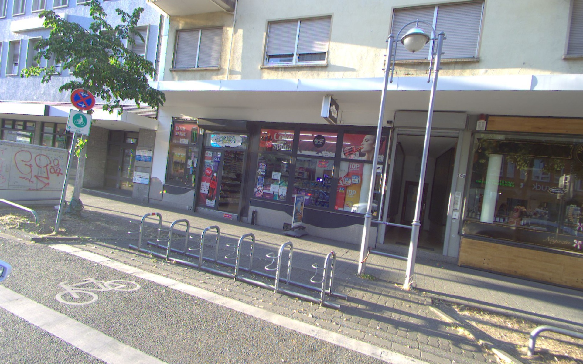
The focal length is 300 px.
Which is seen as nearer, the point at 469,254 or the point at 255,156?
the point at 469,254

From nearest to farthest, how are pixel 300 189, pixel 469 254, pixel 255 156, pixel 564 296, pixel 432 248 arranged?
1. pixel 564 296
2. pixel 469 254
3. pixel 432 248
4. pixel 255 156
5. pixel 300 189

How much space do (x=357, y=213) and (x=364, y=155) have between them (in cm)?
159

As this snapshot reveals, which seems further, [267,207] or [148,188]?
[148,188]

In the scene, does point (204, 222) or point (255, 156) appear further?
point (255, 156)

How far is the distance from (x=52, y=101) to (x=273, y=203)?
12.5 m

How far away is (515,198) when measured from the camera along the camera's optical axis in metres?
15.3

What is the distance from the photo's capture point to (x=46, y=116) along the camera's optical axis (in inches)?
457

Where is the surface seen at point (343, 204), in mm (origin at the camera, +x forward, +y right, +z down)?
(8775, 1479, 398)

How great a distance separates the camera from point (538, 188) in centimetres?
1483

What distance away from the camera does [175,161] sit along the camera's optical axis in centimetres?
1124

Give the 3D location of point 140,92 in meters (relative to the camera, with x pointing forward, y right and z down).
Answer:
(6.56, -3.34, -2.06)

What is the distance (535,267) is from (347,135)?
5400mm

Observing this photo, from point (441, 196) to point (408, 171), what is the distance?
2837 millimetres

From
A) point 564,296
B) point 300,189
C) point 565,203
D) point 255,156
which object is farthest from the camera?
point 565,203

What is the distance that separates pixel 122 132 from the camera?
13.6 meters

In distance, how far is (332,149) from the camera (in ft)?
28.8

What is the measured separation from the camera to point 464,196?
24.8ft

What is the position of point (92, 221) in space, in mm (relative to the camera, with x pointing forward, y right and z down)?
(7213, -4829, 737)

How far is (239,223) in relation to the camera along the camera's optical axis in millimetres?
9673

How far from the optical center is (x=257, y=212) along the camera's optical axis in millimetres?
9757

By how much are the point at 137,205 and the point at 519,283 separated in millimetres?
11549

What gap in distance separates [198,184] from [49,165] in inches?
165
